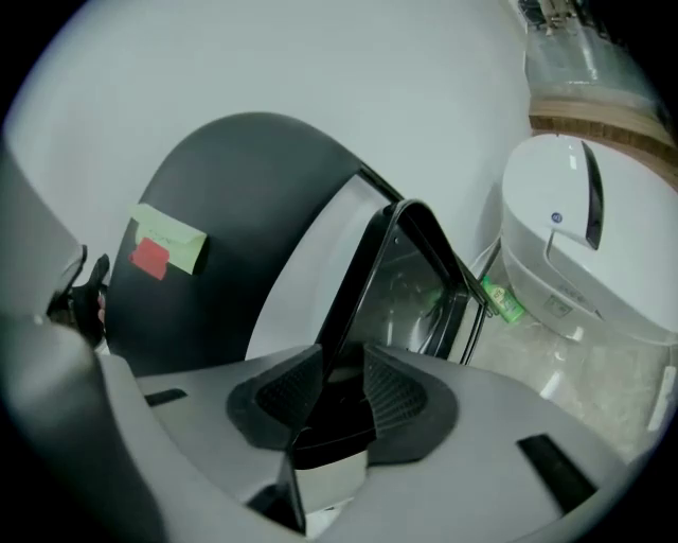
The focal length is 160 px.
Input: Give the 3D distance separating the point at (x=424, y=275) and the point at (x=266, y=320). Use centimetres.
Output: 32.9 centimetres
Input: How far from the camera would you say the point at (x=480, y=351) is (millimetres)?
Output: 514 millimetres
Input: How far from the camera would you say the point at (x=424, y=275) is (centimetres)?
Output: 31.3 centimetres
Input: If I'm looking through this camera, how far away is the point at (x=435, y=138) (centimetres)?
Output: 25.8 centimetres
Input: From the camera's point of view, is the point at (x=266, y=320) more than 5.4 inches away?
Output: Yes
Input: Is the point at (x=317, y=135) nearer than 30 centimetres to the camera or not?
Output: Yes
